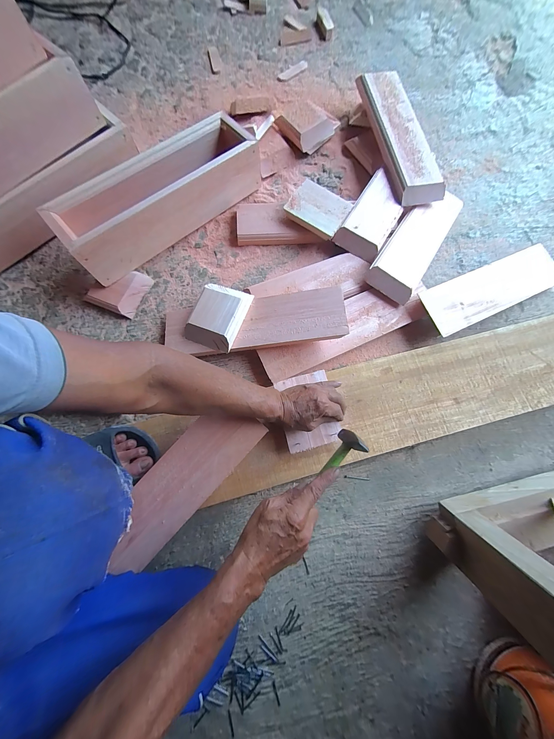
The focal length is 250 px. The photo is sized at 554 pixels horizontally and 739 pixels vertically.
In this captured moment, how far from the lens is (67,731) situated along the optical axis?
235mm

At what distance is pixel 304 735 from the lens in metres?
0.424

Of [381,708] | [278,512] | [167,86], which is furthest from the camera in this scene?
[167,86]

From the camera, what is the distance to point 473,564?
41.8 cm

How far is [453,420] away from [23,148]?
40.32 inches

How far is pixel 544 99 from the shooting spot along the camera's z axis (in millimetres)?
776

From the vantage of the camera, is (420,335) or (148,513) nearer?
(148,513)

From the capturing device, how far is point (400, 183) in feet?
1.973

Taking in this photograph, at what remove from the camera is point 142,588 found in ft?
1.160

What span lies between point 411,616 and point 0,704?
0.584 meters

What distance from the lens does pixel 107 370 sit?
240 mm

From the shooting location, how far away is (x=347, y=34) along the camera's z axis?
83.4 cm

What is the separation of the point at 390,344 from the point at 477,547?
1.306 feet

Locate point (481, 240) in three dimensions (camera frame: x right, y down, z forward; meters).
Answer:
(0.539, -0.341, 0.657)

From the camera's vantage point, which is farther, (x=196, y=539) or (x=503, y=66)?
(x=503, y=66)

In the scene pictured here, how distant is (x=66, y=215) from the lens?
1.699 ft

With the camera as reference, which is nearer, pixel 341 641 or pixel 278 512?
pixel 278 512

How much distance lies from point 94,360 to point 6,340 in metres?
0.060

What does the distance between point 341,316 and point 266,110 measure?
0.608 meters

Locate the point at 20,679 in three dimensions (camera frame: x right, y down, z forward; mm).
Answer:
(-266, 321, 258)

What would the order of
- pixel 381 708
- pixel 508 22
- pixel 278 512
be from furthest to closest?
pixel 508 22, pixel 381 708, pixel 278 512

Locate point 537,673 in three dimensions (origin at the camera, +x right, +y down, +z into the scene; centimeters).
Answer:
(40.4, 47.2, 38.7)

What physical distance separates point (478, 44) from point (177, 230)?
3.921ft
